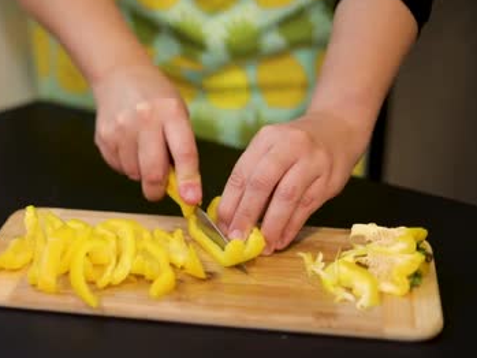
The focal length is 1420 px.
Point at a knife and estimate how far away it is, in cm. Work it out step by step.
Pixel: (213, 232)
Edges: (196, 207), (246, 273)
Size in pixels = sqrt((246 - 196)^2 + (273 - 207)^2) = 83 px
Real size ≈ 6.5 cm
Distance = focal length * real size / size in pixels = 1420 * 6.5 / 83 = 111.2 cm
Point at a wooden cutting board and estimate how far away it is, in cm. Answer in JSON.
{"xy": [220, 290], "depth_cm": 103.5}
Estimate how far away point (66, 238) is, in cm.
105.1
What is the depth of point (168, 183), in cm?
112.2
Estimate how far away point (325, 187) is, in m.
1.104
